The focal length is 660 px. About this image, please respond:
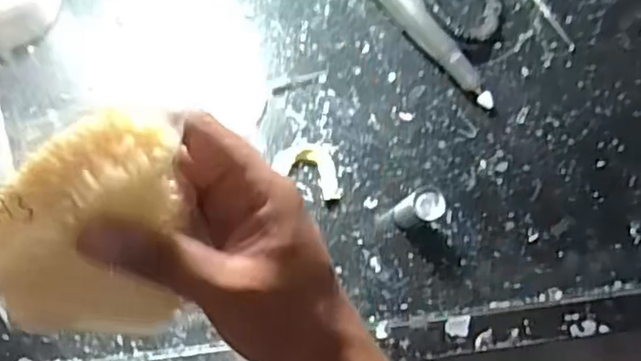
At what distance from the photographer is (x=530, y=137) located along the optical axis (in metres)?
0.59

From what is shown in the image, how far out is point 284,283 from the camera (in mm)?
273

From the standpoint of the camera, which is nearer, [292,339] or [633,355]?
[292,339]

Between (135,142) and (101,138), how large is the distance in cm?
1.3

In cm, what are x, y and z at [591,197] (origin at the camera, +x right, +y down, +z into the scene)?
(23.3, 1.8, 59.1)

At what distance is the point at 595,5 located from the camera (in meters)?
0.64

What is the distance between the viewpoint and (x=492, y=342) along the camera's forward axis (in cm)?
54.1

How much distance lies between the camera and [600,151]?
604 mm

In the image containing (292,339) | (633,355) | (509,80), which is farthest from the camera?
(633,355)

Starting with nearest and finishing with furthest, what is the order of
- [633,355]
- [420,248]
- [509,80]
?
[420,248]
[509,80]
[633,355]

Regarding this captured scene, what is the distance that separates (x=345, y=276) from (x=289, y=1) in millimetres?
237

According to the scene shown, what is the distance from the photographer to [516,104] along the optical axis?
0.60 meters

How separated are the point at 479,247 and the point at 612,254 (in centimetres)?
11.8

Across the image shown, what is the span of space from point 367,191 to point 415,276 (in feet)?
0.26

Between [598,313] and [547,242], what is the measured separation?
0.238 ft

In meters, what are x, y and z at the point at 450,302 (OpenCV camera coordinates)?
(0.107, 0.102, 0.543)

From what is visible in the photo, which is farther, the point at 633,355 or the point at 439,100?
the point at 633,355

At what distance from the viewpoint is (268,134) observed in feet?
1.79

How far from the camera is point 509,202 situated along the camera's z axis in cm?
57.5

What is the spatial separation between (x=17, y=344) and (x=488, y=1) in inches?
18.95

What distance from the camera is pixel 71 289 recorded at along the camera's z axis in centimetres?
26.8

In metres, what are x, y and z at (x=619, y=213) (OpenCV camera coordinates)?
(0.258, 0.032, 0.593)

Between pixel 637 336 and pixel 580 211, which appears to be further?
pixel 637 336
